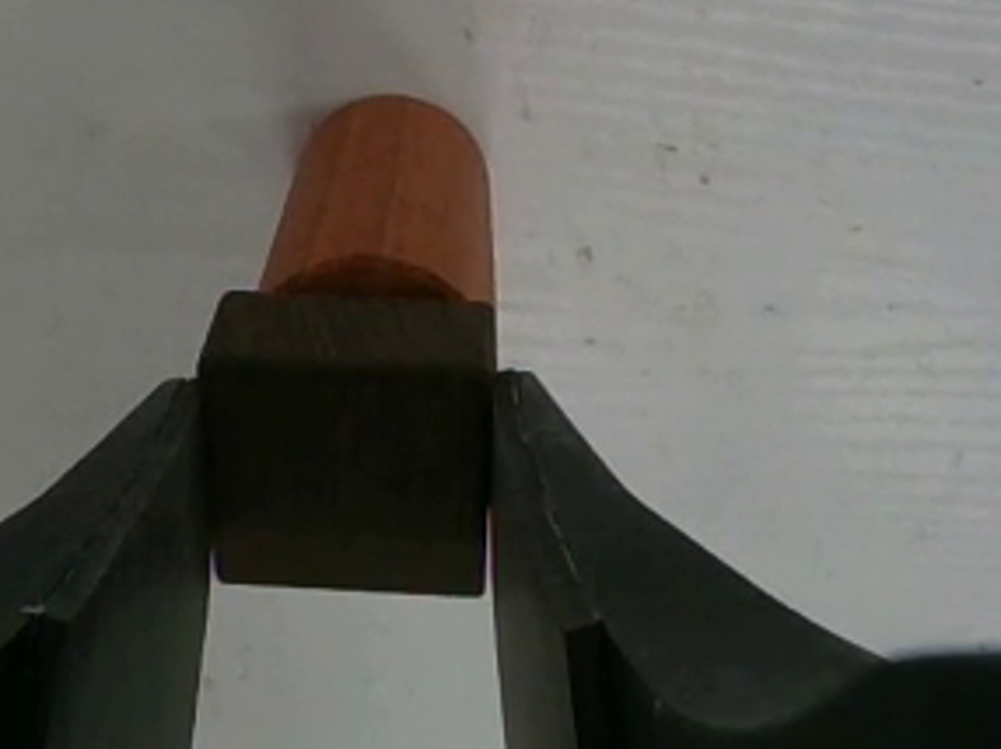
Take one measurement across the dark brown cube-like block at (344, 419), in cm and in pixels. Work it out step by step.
Actual span ≈ 3.1 cm
Edges: (338, 586), (349, 300)
Apparent span = sqrt((349 - 338)^2 + (586 - 300)^2) = 286 px
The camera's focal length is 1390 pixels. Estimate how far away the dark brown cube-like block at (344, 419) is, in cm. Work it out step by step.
Depth = focal length * actual span / apparent span = 1390 * 3.1 / 286 = 15.1 cm
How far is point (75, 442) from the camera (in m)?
0.228
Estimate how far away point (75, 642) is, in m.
0.086
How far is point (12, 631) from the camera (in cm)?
8.1
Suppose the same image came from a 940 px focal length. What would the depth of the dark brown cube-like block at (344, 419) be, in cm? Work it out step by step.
Depth = focal length * actual span / apparent span = 940 * 3.1 / 286 = 10.2 cm
